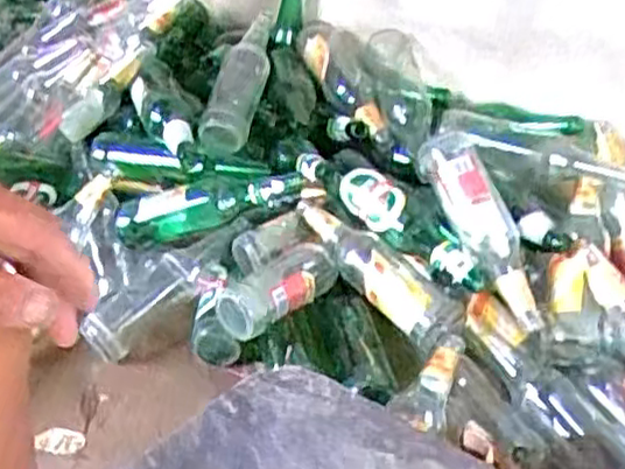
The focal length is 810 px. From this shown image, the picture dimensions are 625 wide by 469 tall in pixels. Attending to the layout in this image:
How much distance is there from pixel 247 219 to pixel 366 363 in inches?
10.86

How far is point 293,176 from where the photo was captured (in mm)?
1094

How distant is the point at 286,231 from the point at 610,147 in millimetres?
436

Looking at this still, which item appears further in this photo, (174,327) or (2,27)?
(2,27)

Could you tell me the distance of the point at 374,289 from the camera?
1005 millimetres

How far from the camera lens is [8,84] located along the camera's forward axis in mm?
1218

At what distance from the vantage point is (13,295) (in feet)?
1.122

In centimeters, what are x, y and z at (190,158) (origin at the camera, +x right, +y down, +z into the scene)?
(-16.4, -10.3, 107.8)

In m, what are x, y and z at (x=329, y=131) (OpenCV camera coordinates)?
(0.025, -0.154, 1.208)

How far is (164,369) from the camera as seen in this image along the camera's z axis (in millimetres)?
1039

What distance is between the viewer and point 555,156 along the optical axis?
104.6 centimetres

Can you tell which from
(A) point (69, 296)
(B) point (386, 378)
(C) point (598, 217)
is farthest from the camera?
(C) point (598, 217)

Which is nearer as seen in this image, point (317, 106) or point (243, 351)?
point (243, 351)

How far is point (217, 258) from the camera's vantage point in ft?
3.656

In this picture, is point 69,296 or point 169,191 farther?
point 169,191

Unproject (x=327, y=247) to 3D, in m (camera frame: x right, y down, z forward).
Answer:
(0.019, 0.017, 1.040)

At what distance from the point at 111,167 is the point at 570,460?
2.290 feet

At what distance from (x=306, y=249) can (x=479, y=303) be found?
230 millimetres

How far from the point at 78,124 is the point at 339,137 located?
409mm

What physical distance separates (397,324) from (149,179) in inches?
16.75

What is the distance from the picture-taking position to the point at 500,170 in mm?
1020

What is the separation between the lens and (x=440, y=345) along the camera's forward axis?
3.166 feet

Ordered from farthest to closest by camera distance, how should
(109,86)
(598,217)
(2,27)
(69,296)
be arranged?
1. (2,27)
2. (109,86)
3. (598,217)
4. (69,296)
